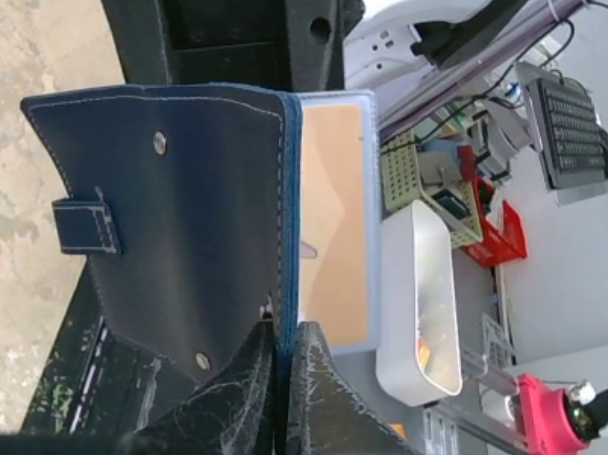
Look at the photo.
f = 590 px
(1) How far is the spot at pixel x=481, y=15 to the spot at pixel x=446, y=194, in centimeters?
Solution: 56.5 centimeters or so.
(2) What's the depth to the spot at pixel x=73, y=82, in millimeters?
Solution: About 699 millimeters from the camera.
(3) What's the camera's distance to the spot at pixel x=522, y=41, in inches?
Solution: Looks like 32.2 inches.
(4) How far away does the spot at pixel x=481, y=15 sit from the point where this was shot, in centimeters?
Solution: I'd say 51.0 centimeters.
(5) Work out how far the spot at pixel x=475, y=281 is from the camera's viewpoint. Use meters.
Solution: Somewhere near 3.148 meters.
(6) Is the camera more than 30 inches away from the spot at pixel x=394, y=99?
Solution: yes
